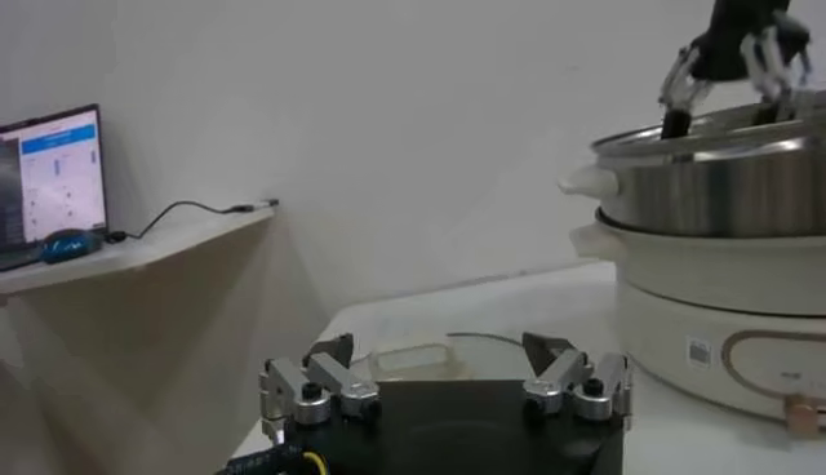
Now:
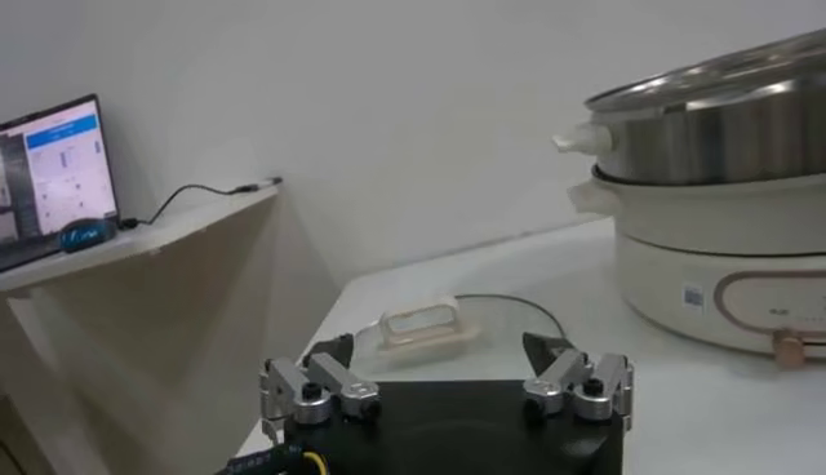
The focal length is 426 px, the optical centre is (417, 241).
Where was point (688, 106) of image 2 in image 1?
[696, 157]
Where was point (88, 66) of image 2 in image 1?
[93, 77]
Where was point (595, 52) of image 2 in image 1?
[599, 96]
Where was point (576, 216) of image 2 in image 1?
[577, 259]
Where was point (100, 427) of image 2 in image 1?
[64, 449]
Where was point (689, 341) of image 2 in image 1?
[692, 398]
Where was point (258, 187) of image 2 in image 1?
[254, 208]
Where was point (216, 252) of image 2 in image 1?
[205, 271]
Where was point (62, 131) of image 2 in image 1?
[59, 138]
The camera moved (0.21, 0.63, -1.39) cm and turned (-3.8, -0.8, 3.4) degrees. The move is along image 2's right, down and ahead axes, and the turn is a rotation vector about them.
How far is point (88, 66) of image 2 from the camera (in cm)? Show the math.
In image 1: (93, 77)
Lens distortion: small
Without the rotation = (93, 77) rotated by (3.8, 0.8, -3.4) degrees = (84, 66)
Parallax in x = 84 - 88 = -4 px, too small to triangulate
Depth ≈ 76.1 cm
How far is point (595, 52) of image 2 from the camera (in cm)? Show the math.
In image 1: (599, 96)
Lens distortion: small
Without the rotation = (599, 96) rotated by (3.8, 0.8, -3.4) degrees = (601, 52)
Parallax in x = 601 - 595 = 6 px, too small to triangulate
Depth ≈ 66.3 cm
